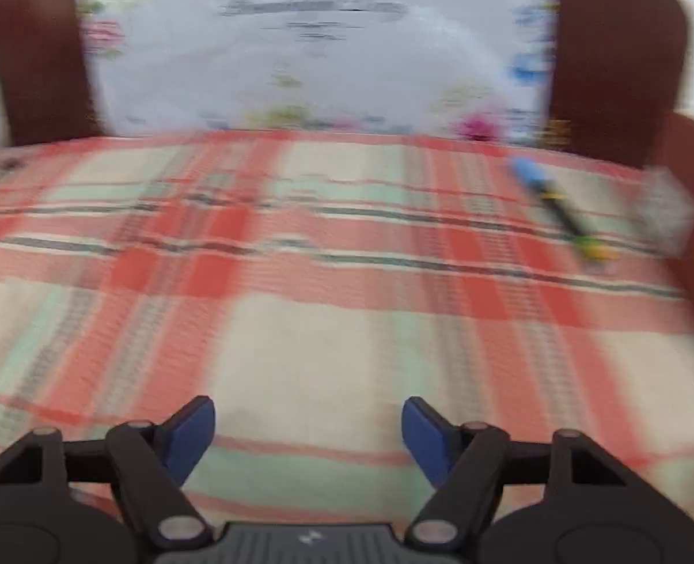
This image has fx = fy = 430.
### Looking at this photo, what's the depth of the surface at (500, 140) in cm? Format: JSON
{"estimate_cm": 41.1}

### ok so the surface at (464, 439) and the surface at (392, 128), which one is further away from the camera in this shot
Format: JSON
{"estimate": "surface at (392, 128)"}

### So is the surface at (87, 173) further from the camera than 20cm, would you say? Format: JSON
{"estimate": true}

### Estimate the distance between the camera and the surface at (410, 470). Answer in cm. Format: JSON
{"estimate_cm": 14.2}

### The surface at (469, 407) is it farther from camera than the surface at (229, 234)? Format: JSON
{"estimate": false}

